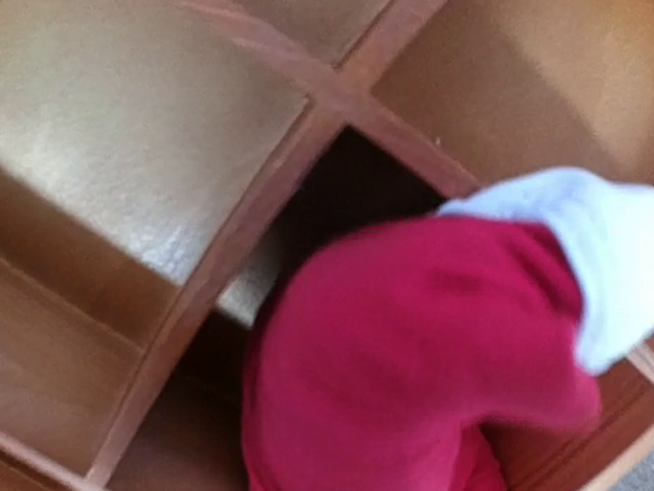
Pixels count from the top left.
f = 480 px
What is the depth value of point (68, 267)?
111 mm
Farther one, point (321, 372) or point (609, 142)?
point (609, 142)
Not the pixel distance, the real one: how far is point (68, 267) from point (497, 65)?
114 mm
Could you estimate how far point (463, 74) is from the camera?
98 mm
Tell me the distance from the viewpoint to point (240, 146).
103 mm
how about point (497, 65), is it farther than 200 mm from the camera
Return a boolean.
false
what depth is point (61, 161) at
101 mm
